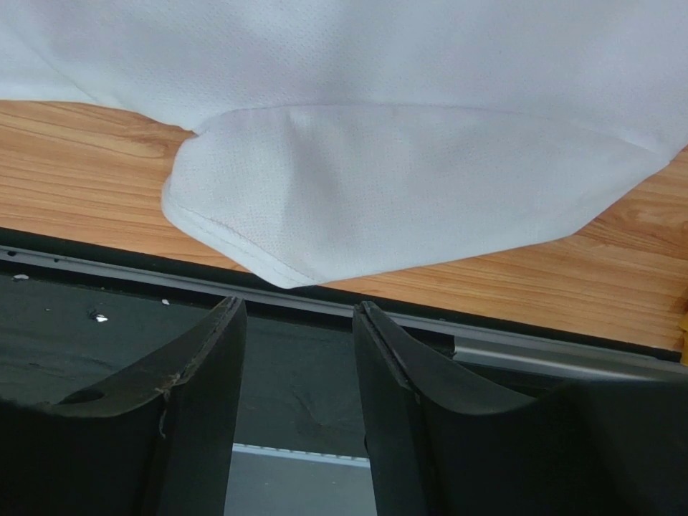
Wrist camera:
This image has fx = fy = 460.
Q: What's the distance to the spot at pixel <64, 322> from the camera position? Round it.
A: 0.23 meters.
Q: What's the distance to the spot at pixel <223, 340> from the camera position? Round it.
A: 0.11 meters.
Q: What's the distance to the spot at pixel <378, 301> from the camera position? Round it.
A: 0.24 meters.
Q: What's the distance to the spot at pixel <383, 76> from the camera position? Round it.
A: 0.17 meters.
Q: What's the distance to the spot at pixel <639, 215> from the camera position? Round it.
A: 0.22 meters.
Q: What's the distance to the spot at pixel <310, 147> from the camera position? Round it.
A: 0.17 meters.
